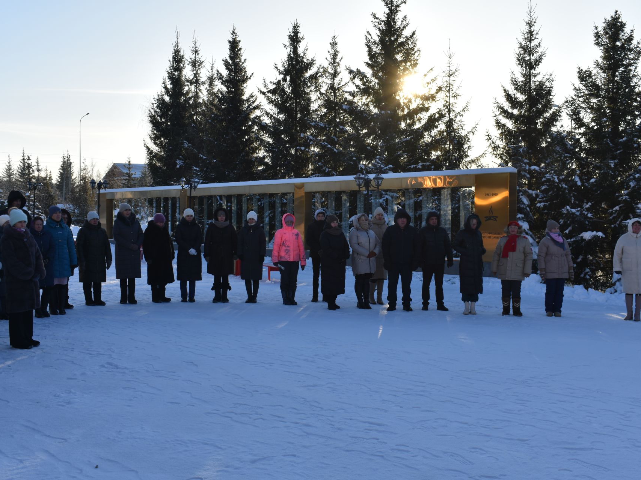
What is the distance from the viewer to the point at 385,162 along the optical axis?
29.3 metres

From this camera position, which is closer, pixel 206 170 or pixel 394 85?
pixel 394 85

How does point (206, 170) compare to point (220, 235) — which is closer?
point (220, 235)

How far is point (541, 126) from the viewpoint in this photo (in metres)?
27.0

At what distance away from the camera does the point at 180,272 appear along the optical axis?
38.5ft

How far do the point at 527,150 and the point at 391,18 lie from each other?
32.7ft

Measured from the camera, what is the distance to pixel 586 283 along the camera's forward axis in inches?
859

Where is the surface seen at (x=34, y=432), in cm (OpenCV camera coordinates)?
(-191, 129, 433)

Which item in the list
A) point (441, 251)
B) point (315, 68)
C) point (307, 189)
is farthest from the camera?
point (315, 68)

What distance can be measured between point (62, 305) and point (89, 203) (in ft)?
183

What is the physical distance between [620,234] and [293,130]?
18705 mm

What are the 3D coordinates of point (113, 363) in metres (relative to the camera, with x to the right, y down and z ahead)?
(-2.07, 1.23, 6.48)

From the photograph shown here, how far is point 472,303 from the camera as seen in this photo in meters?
10.5

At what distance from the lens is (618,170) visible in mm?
23073

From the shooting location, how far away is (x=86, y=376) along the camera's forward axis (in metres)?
5.91

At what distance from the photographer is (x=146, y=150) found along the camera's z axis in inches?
1836

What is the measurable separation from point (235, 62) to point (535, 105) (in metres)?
18.3

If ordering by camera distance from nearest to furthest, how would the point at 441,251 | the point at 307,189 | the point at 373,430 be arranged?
the point at 373,430 < the point at 441,251 < the point at 307,189

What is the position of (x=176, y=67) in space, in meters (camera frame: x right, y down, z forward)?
(-10.42, -12.50, 46.86)

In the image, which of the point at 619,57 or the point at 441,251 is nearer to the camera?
the point at 441,251

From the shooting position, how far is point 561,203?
22.9 metres

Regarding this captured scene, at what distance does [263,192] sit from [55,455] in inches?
729

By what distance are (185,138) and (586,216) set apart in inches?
1146
